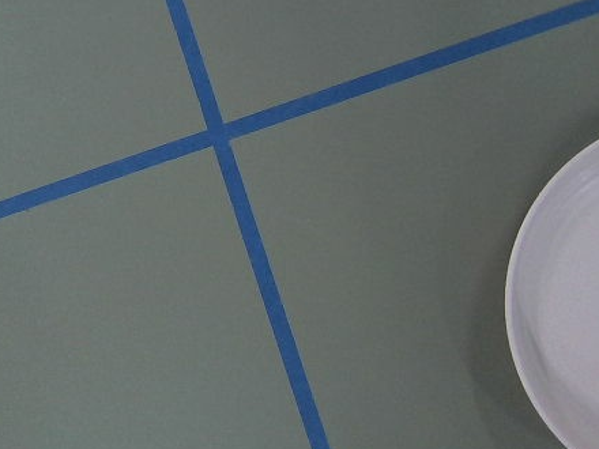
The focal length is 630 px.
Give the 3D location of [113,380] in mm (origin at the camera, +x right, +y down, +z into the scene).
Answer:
(-110, 92, 374)

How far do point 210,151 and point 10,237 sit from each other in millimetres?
133

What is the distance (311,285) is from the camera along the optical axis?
0.37 metres

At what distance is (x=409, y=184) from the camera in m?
0.36

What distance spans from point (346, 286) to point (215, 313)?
0.255ft

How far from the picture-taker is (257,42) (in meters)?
0.37

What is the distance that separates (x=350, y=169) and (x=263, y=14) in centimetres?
10.5

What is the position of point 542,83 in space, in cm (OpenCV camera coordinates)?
(13.7, -8.0, 36.1)

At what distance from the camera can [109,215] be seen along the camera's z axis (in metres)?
0.37

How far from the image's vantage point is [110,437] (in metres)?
0.37

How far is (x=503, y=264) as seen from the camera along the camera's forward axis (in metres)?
0.36

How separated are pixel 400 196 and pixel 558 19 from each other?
134 millimetres

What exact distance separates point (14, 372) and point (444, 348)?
25.3cm

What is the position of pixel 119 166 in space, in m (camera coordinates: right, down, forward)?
(-0.108, -0.035, 0.372)

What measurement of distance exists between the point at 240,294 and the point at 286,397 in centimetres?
6.5

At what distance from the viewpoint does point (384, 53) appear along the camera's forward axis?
0.36m

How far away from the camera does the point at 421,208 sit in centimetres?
36.5

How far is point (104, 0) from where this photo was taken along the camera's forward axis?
0.37 m
